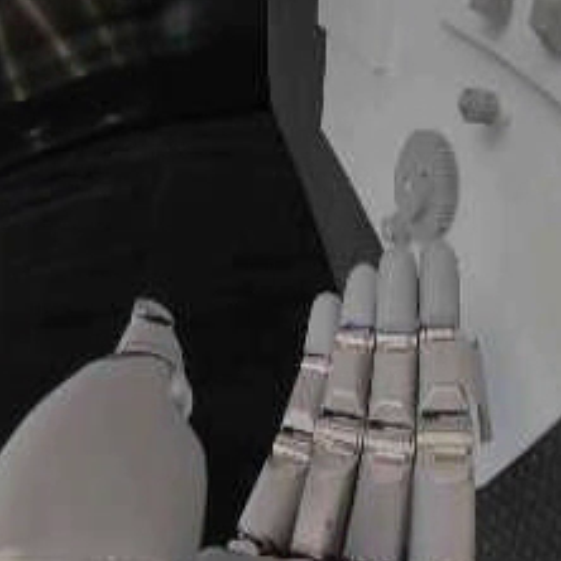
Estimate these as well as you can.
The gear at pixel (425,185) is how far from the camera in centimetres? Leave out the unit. 21.4
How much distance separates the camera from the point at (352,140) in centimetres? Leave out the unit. 32.8
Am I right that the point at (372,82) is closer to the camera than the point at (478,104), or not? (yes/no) No
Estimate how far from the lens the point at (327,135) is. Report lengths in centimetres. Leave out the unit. 38.7
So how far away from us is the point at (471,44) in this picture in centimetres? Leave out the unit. 16.6
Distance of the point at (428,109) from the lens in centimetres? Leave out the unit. 21.5
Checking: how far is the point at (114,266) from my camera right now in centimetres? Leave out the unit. 88.1
